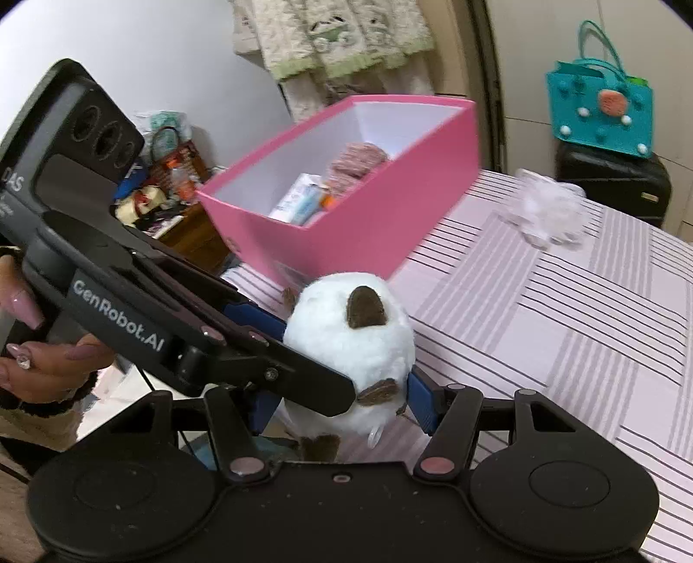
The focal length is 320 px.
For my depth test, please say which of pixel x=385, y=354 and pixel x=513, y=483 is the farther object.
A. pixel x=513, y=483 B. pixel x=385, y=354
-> B
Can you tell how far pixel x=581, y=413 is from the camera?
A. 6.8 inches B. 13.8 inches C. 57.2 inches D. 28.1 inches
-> A
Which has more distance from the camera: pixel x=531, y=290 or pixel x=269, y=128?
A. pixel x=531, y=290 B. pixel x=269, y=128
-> B
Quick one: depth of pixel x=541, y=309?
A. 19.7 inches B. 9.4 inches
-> B
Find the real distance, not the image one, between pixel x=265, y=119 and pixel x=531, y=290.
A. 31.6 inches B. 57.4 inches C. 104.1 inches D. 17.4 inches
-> B
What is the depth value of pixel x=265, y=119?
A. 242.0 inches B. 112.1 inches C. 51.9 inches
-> C
